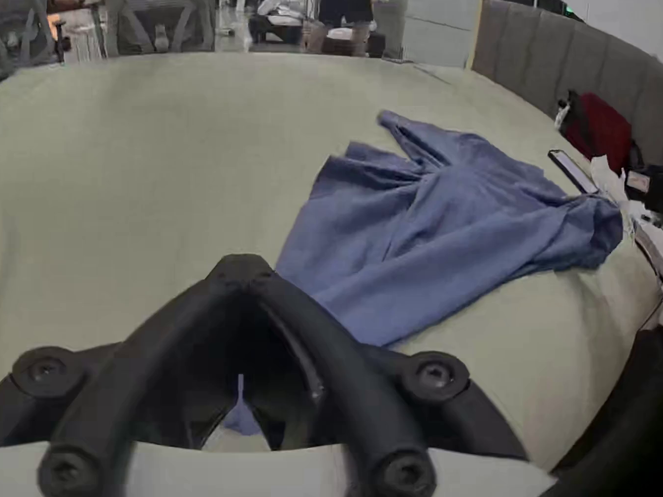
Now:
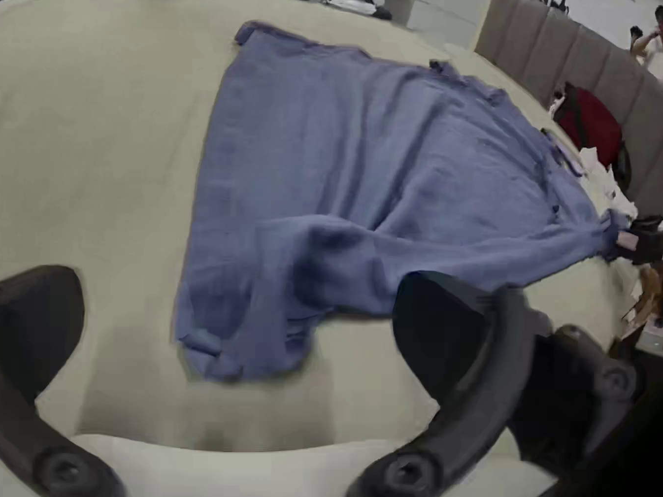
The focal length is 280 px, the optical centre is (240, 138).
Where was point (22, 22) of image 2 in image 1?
[15, 124]
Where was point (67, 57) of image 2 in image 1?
[57, 182]
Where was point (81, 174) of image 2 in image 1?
[82, 331]
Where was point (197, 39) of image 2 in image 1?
[180, 143]
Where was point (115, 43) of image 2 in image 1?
[101, 158]
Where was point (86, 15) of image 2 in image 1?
[74, 114]
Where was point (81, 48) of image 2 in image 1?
[69, 167]
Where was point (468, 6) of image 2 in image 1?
[458, 13]
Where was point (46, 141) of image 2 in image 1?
[49, 294]
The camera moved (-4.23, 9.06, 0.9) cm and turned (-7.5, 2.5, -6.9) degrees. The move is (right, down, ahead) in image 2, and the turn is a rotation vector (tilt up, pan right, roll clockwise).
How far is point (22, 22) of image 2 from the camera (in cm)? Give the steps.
In image 1: (15, 124)
Lens distortion: too large to triangulate
Estimated depth ≈ 43.7 cm
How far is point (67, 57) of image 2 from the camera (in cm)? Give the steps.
In image 1: (57, 182)
Lens distortion: too large to triangulate
Estimated depth ≈ 31.0 cm
